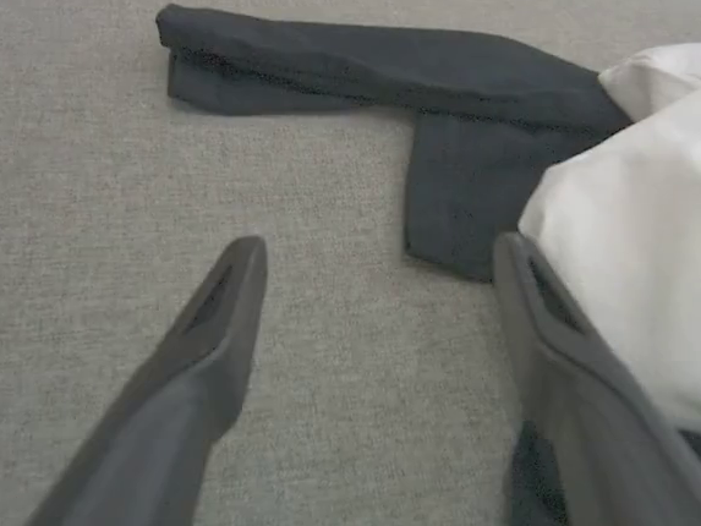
point (201,399) distance to camera ... 0.08 m.
measured depth of point (674,373) ... 0.13 m.
range to point (225,198) ... 0.21 m.
est. distance point (201,399) to point (99,321) ... 0.10 m.
range to point (99,321) ... 0.17 m.
distance from camera to point (141,404) ... 0.08 m.
camera depth of point (211,224) ... 0.20 m.
point (447,396) observed depth ... 0.18 m.
